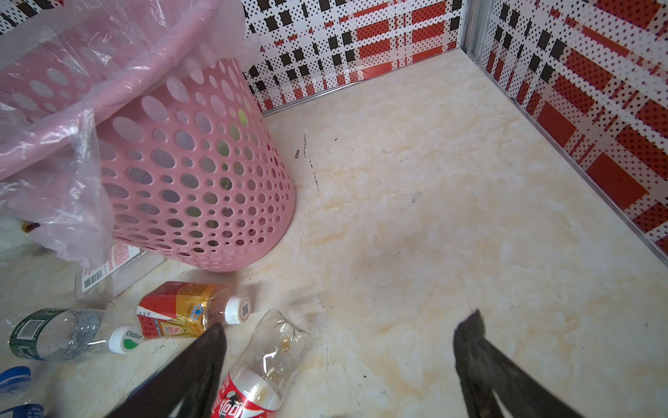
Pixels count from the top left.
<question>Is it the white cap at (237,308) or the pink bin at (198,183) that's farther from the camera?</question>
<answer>I'd go with the white cap.</answer>
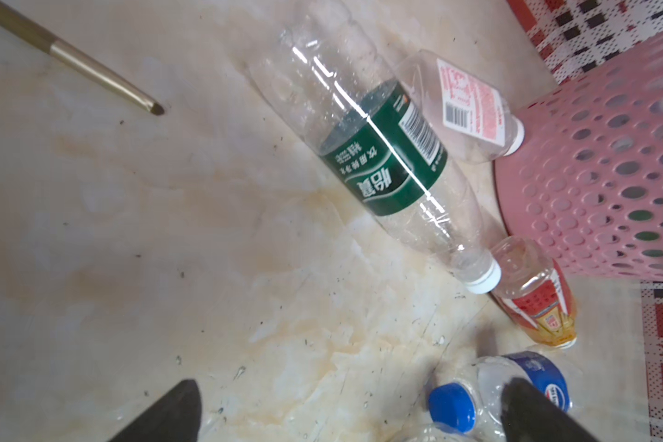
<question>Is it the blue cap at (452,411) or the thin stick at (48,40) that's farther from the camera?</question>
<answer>I'd go with the blue cap.</answer>
